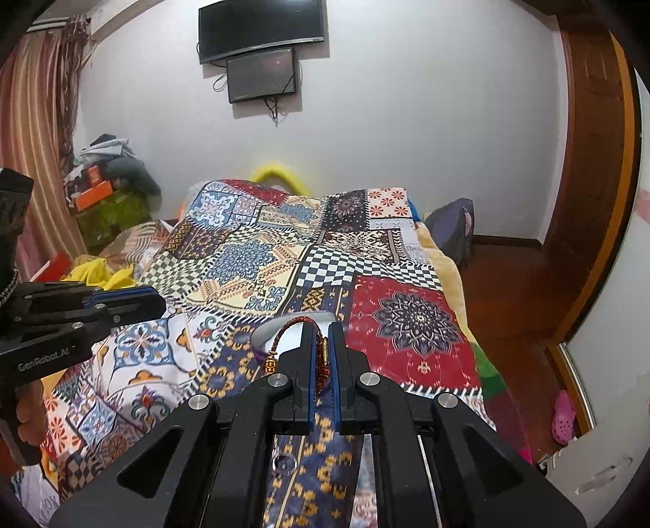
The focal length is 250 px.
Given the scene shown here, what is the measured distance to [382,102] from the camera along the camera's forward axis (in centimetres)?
113.4

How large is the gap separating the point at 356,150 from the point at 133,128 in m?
1.585

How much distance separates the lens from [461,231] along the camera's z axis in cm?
122.3

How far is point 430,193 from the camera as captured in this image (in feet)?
4.628

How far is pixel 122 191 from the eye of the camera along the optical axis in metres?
1.267

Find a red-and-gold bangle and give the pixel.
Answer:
(293, 330)

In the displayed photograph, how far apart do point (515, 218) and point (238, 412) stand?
206.5cm

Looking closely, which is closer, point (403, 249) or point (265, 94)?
point (403, 249)

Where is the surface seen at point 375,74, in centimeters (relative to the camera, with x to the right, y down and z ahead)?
(32.0, -105.7, 103.9)

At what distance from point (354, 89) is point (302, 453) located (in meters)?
1.489

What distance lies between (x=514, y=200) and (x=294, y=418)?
1.977 meters

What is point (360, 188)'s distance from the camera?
56.94 inches

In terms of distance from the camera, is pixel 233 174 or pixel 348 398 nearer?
pixel 348 398

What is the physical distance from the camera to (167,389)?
0.713 feet

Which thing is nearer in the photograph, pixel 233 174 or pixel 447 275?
pixel 447 275

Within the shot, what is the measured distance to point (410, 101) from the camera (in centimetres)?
110.4

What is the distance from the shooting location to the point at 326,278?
15.45 inches

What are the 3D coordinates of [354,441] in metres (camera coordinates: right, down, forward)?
(0.032, 0.145, 0.172)
